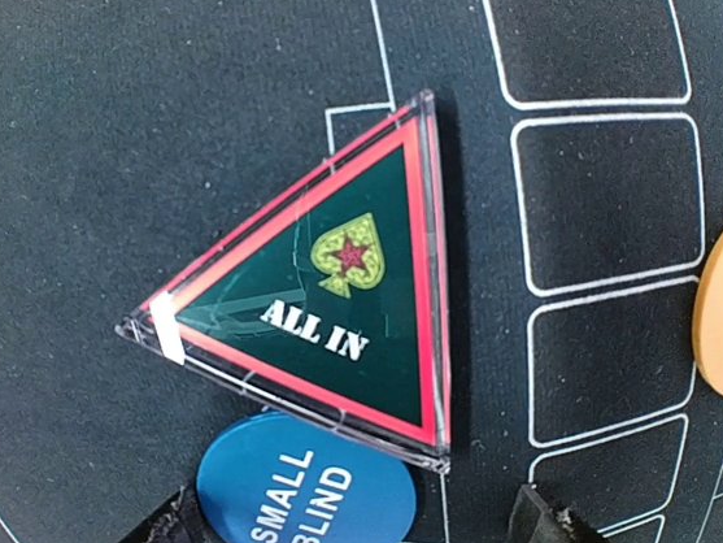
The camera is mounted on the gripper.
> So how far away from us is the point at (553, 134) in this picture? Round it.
Around 7 centimeters
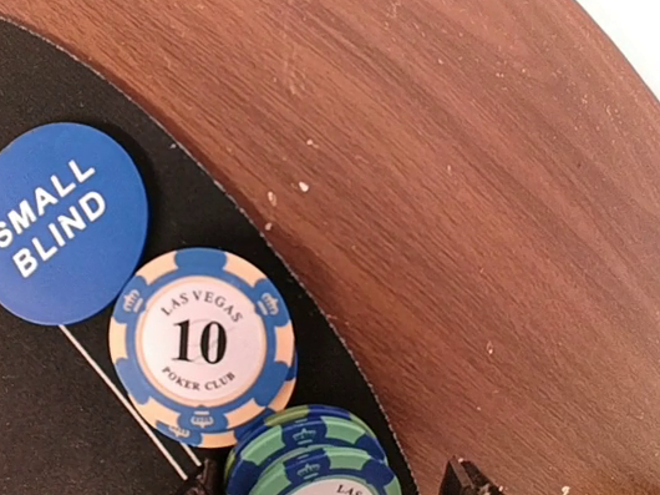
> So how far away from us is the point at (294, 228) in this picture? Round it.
Around 10 centimeters
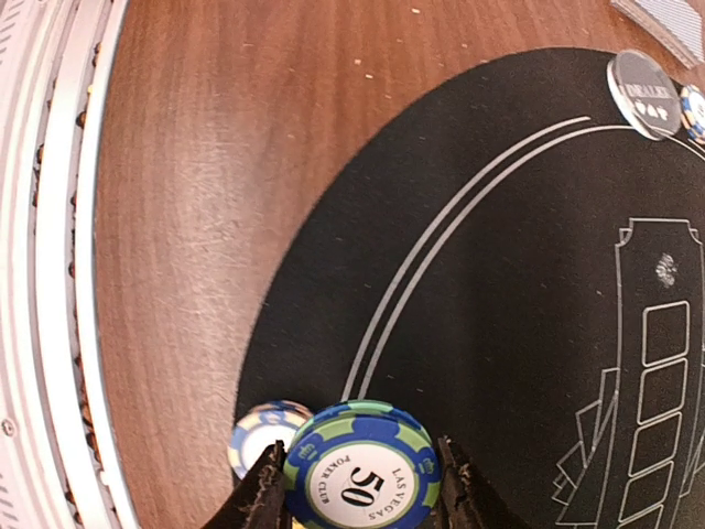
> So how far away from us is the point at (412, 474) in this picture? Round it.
Around 8 centimeters
